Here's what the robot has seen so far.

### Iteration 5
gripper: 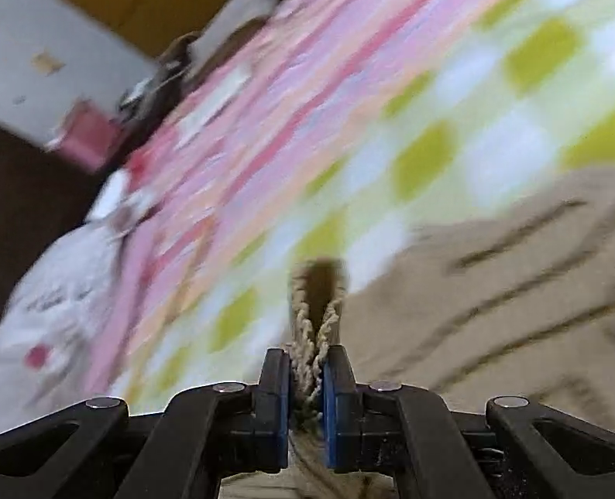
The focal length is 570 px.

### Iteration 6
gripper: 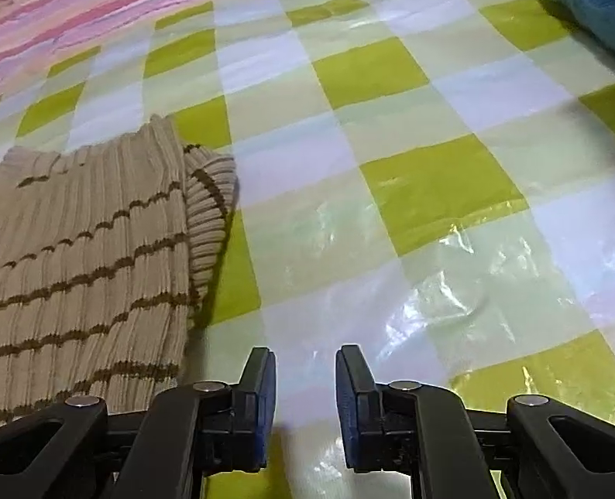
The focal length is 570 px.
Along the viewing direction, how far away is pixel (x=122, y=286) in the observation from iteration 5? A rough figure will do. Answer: From the lens, pixel (x=122, y=286) in the observation from iteration 5 is about 0.86 m away.
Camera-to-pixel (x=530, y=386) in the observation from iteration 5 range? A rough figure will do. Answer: Along the camera's viewing axis, pixel (x=530, y=386) in the observation from iteration 5 is 0.23 m out.
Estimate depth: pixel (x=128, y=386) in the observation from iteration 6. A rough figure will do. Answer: Pixel (x=128, y=386) in the observation from iteration 6 is at a depth of 0.17 m.
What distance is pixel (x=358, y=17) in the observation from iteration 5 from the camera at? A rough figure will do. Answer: The estimated depth of pixel (x=358, y=17) in the observation from iteration 5 from the camera is 0.71 m.
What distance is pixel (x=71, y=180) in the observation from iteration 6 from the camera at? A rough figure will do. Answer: Pixel (x=71, y=180) in the observation from iteration 6 sits 0.29 m from the camera.
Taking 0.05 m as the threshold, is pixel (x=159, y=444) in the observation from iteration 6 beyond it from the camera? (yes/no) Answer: yes
